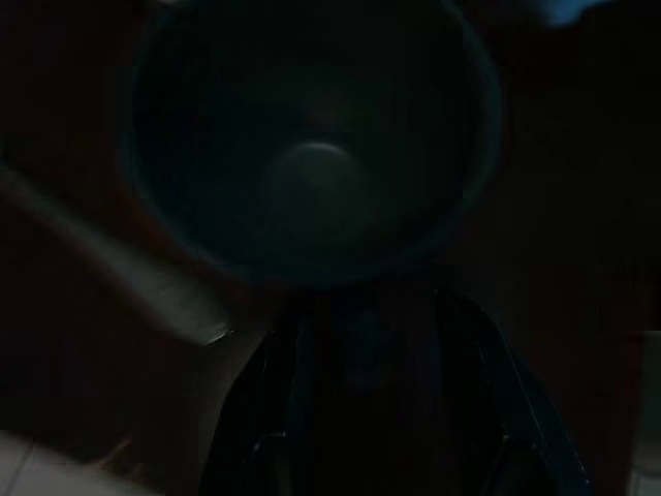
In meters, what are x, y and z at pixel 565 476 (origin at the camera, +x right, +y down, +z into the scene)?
(0.033, 0.033, 0.061)

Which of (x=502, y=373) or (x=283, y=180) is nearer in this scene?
(x=502, y=373)

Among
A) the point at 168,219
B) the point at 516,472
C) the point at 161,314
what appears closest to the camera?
the point at 516,472

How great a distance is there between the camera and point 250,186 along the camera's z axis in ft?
0.47

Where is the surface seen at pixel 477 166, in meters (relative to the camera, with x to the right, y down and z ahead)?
(0.036, -0.020, 0.107)

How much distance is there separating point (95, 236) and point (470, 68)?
0.436 feet

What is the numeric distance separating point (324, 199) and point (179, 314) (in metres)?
0.06

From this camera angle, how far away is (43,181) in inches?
6.09

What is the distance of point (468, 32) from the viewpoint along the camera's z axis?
0.11m

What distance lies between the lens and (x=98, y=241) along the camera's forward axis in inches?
5.85

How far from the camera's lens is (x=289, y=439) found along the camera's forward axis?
0.07 meters

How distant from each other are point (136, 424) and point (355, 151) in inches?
4.60

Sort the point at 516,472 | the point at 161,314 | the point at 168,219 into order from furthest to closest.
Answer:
the point at 161,314 > the point at 168,219 > the point at 516,472

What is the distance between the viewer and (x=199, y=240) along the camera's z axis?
0.11 meters

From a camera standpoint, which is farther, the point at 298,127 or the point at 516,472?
the point at 298,127

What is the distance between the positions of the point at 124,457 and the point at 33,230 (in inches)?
3.35

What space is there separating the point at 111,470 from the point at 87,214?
0.282 ft

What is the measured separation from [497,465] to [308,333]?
0.144 ft

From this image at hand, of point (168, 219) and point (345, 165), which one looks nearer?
point (168, 219)

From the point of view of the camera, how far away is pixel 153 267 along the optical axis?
0.474ft

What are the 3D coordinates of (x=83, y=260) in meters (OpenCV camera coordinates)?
(-0.088, 0.005, 0.148)

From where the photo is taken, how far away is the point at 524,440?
0.210 ft

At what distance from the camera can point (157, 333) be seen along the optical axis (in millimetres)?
142
